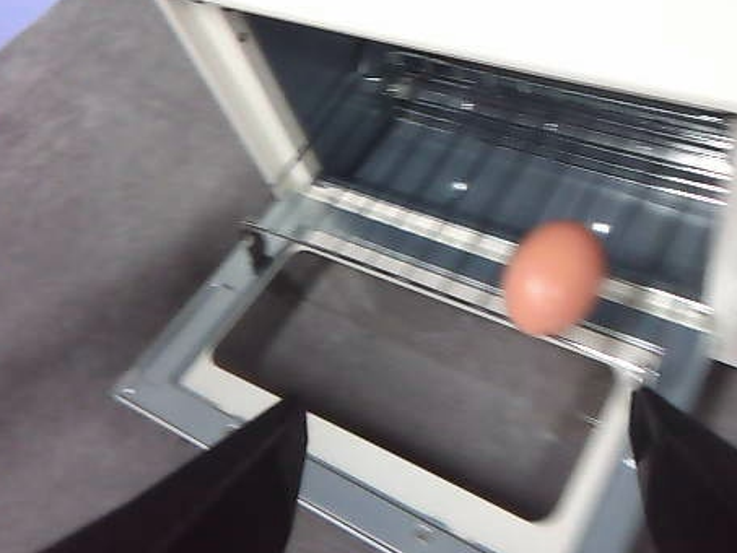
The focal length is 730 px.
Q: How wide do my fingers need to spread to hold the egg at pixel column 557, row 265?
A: I'd put it at 0.051 m.
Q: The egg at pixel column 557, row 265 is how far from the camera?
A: Looks like 0.364 m.
